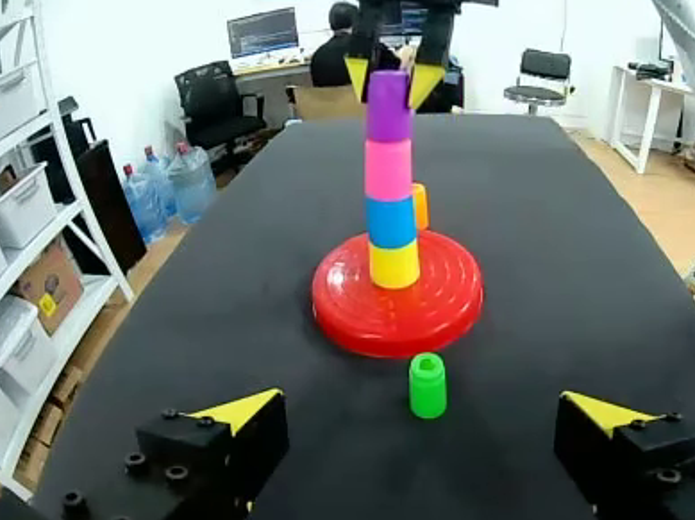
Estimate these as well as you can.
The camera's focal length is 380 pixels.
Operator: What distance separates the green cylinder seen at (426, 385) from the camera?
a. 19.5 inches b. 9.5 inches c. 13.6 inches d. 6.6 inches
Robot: b
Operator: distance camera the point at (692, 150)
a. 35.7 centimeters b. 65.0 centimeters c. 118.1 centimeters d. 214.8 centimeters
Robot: d
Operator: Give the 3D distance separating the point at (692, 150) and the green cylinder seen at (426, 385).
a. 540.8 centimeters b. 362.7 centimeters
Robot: b
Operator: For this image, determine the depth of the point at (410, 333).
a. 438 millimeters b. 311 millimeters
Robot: b
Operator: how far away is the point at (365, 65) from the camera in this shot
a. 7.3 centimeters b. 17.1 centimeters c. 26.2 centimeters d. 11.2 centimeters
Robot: c
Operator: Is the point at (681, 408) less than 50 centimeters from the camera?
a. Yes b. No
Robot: a
